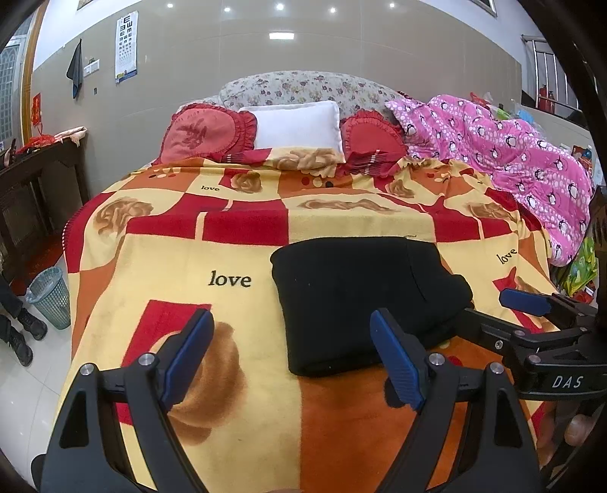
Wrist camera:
Query: Locate a patterned blanket and estimate the distance from the camera (inches).
Result: (235, 243), 12.1 in
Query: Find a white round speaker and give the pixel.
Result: not in view
